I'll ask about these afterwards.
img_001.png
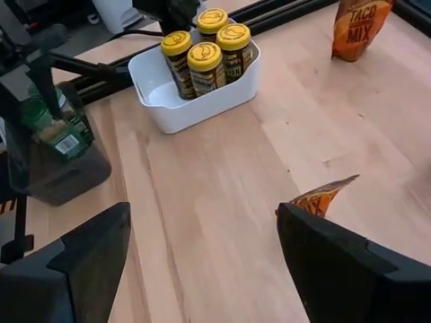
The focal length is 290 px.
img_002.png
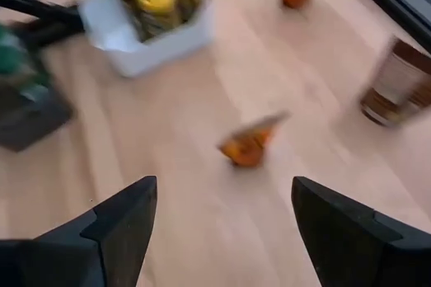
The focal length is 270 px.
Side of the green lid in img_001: left.
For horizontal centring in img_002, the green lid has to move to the right.
